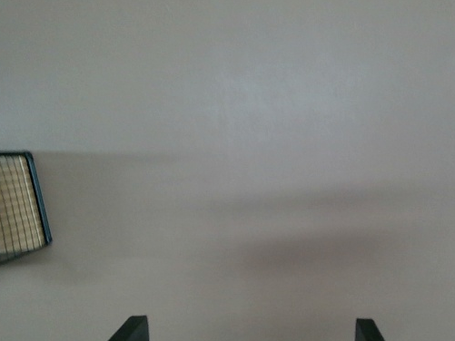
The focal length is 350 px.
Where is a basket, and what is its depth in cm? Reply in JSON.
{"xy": [14, 208], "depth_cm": 55.0}
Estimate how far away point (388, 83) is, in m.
0.530
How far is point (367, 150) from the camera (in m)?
0.547
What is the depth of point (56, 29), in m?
0.532
